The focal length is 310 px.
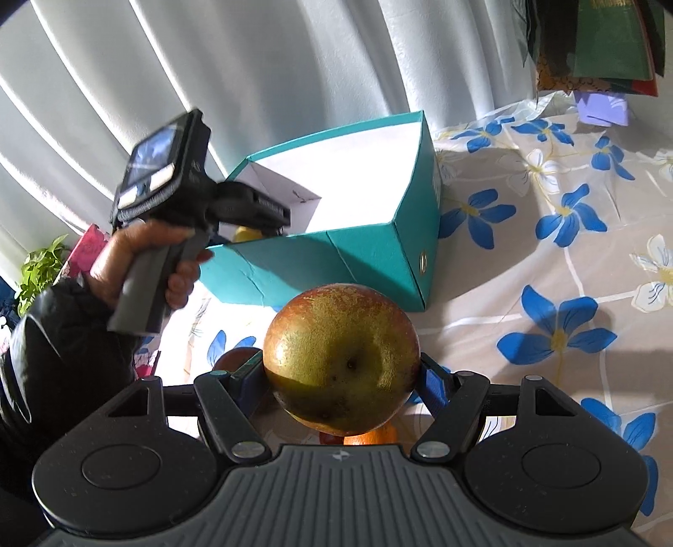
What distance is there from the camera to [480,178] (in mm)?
369

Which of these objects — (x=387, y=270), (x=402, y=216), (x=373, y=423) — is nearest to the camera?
(x=373, y=423)

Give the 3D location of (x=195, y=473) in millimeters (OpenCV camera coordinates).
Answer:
(-27, 35, 46)

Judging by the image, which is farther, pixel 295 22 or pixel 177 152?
pixel 295 22

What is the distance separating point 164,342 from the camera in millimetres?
422

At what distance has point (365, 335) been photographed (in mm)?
108

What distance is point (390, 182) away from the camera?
418 millimetres

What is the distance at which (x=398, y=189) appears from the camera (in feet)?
1.375

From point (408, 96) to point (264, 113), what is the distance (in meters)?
0.240

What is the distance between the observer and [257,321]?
1.202 ft

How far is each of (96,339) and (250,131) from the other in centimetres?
41.4

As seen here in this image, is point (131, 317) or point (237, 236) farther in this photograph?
point (237, 236)

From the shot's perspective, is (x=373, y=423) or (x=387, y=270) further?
(x=387, y=270)

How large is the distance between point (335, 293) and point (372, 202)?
332mm

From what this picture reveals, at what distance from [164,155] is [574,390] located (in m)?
0.359

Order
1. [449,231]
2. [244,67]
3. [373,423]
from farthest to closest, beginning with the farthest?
[244,67] > [449,231] > [373,423]

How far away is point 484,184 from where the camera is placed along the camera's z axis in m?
0.358

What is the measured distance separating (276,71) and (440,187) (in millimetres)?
310

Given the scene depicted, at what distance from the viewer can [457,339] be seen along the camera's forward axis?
0.253m

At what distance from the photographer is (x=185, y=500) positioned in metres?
0.039

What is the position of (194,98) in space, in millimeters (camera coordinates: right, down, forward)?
(-227, -287, 388)

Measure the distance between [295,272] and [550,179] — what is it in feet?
1.084

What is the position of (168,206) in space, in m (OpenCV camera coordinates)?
(-0.127, -0.056, 0.201)
